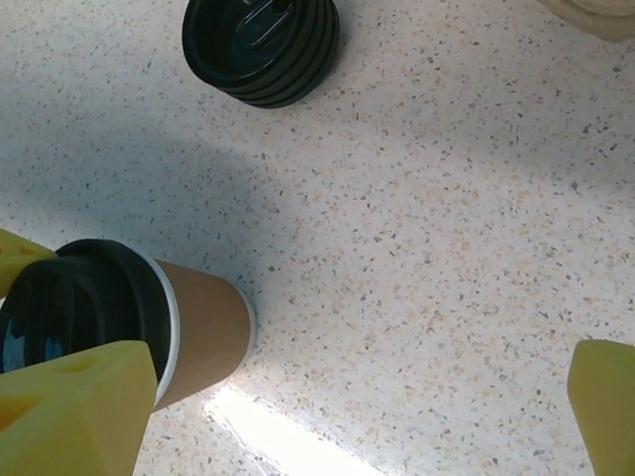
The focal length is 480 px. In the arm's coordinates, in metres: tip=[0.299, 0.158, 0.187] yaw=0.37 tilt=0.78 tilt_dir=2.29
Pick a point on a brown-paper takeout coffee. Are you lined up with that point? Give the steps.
Brown-paper takeout coffee: at (205, 322)
Spot straight below the gripper: (468, 330)
Offset right in the picture ≈ -0.122 m
Offset up in the picture ≈ 0.006 m
Picture right, in the arm's axes = (cos(yaw), sin(yaw)) = (cos(0.37), sin(0.37)) = (0.932, 0.362)
Picture up, in the arm's axes = (-sin(yaw), cos(yaw)) = (-0.362, 0.932)
Move = offset right · picture right + offset up · picture up = -0.122 · (0.932, 0.362) + 0.006 · (-0.362, 0.932) = (-0.116, -0.039) m
Target = tip + move = (0.299, 0.158) + (-0.116, -0.039) = (0.183, 0.119) m
Distance to move = √((-0.116)² + (-0.039)²) = 0.122 m
Lined up (within 0.02 m)? 0.122 ≥ 0.02, so no
